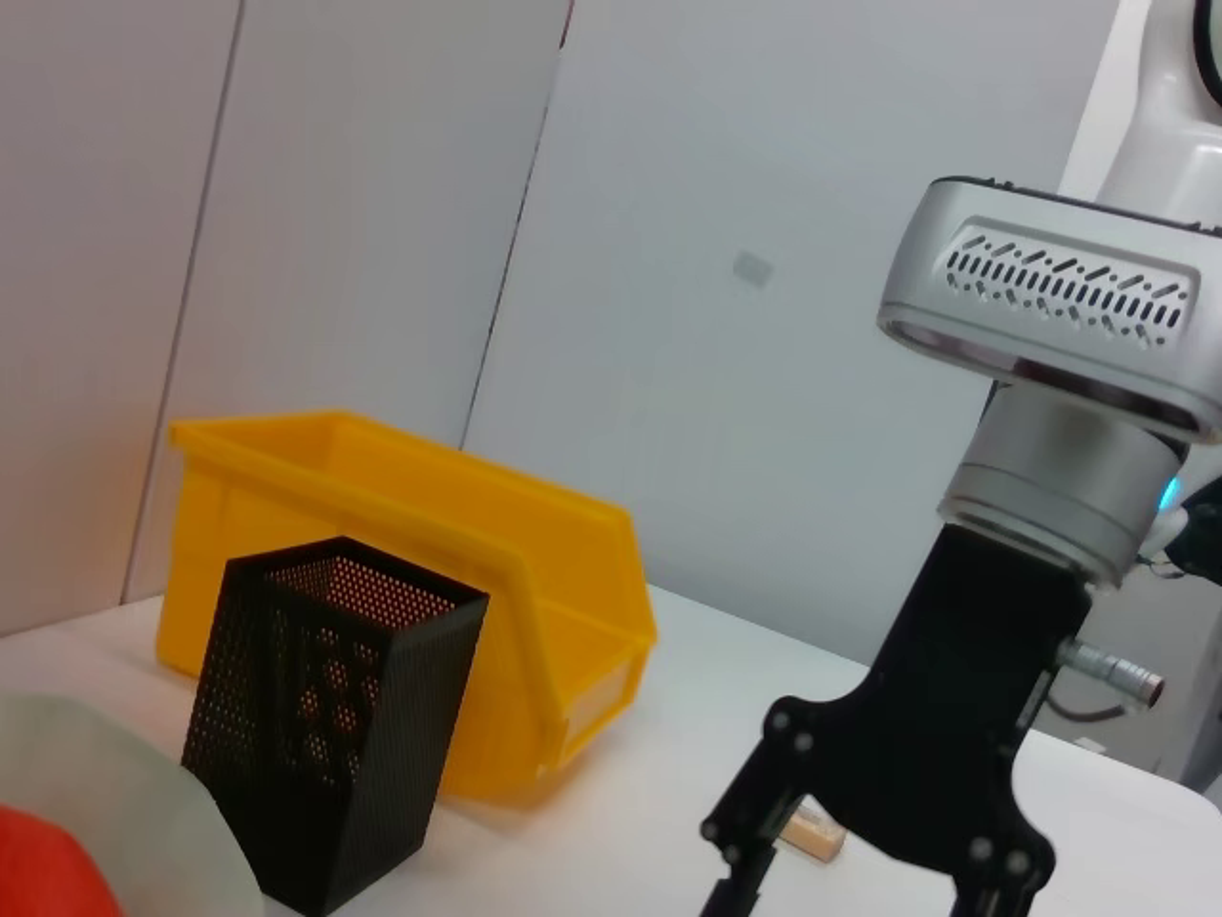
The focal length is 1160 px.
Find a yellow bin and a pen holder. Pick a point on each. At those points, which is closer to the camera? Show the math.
Yellow bin: at (273, 482), depth ≈ 51.6 cm
Pen holder: at (340, 644), depth ≈ 39.3 cm
Depths: 39.3 < 51.6
Closer: pen holder
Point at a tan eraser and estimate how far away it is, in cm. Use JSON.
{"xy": [812, 831], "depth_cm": 55.7}
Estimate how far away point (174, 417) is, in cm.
61.6
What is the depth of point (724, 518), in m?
0.966
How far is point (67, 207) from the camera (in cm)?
50.5
